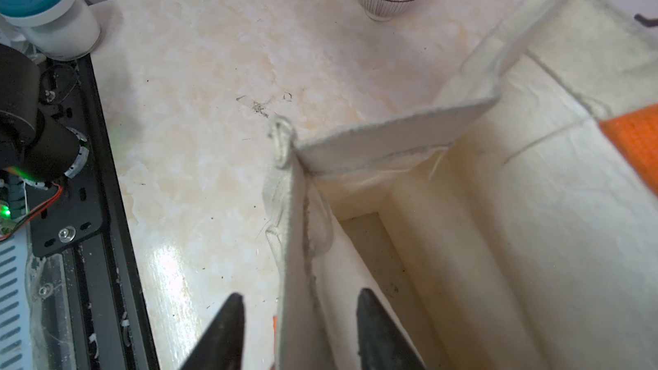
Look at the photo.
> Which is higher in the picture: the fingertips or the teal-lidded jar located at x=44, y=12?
the teal-lidded jar located at x=44, y=12
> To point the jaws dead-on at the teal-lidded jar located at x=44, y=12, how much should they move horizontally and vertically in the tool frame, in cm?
left: 30.7cm / up: 7.9cm
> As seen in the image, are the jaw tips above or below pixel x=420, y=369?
above
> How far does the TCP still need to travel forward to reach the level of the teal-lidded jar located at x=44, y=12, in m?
0.296m
